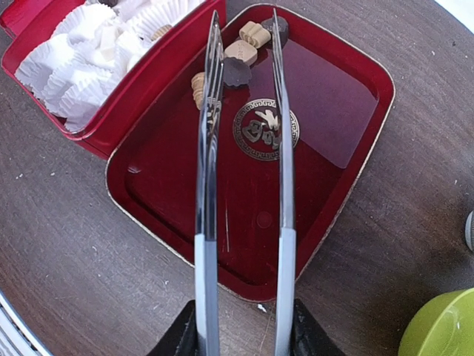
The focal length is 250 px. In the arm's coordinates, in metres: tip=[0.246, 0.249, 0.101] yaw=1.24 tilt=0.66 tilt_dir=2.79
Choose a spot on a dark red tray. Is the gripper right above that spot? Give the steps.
Dark red tray: at (333, 133)
Spot straight below the gripper: (242, 278)
Gap right in the image ~ 0.080 m
Gap up in the image ~ 0.114 m
Image right, in the arm's axes = (cos(yaw), sin(yaw)) = (cos(1.24), sin(1.24)) = (0.325, 0.946)
Image up, in the arm's axes = (-sin(yaw), cos(yaw)) = (-0.946, 0.325)
Move = gap right * image right + gap up * image up = 0.080 * (0.325, 0.946) + 0.114 * (-0.946, 0.325) = (-0.082, 0.113) m
New position = tip + move = (0.246, 0.249) + (-0.082, 0.113) = (0.164, 0.362) m
Length of the move = sqrt((-0.082)**2 + 0.113**2) = 0.140 m
Lined up (within 0.02 m)? 0.140 >= 0.02, so no
